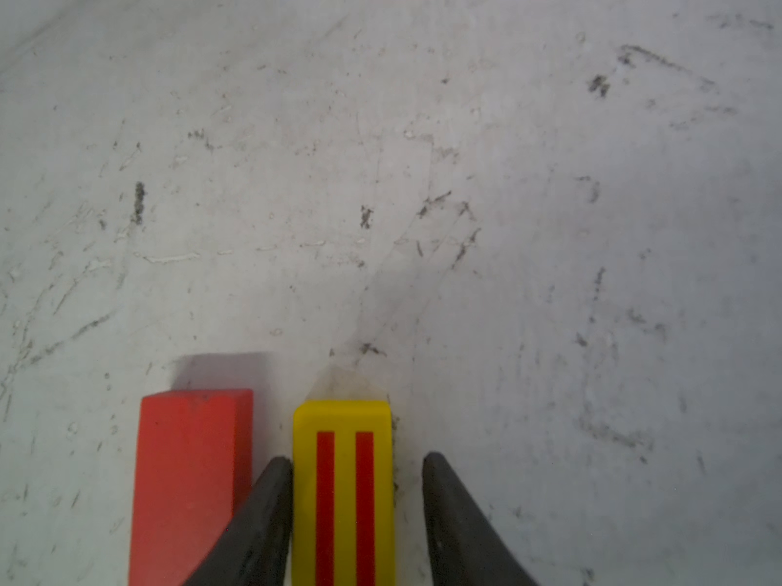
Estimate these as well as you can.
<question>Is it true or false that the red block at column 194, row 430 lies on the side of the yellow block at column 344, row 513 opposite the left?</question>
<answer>False.</answer>
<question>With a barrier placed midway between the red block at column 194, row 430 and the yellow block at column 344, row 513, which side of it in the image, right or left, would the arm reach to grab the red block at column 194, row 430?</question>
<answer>Left.</answer>
